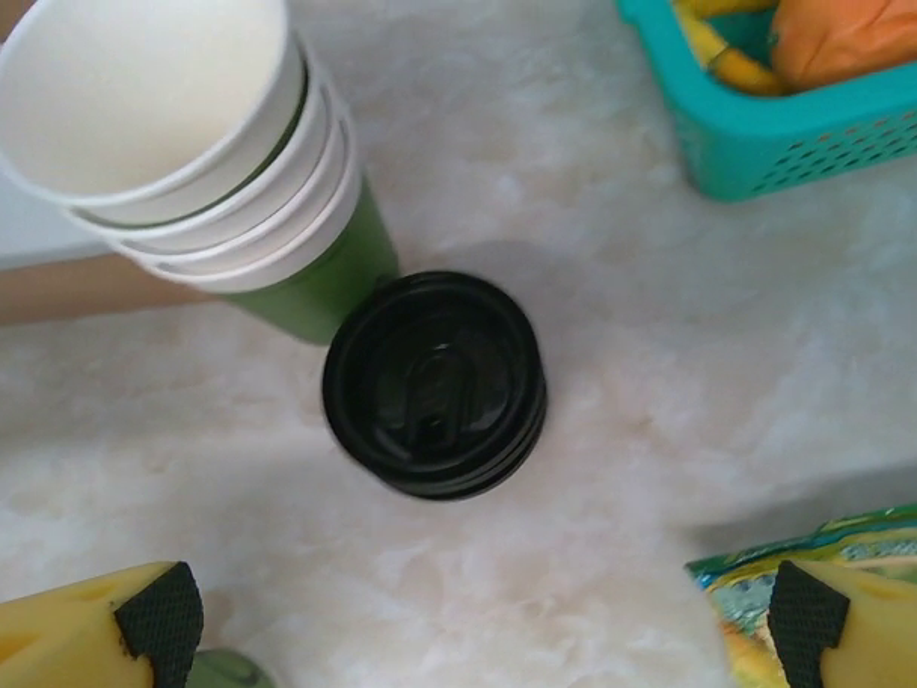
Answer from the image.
Suppose a calibration error shifted a marker from the cup to the black lid. In which direction is the shift, left or right?
right
Would you agree or disagree with calling it a mistake to say the cup is left of the gripper from the camera's view?
disagree
If the teal basket located at (803, 127) were pushed to the left in the image, would it end up nearer the photo's centre?
yes
Where should a highlight box go to cover the teal basket located at (803, 127), left or right?
right
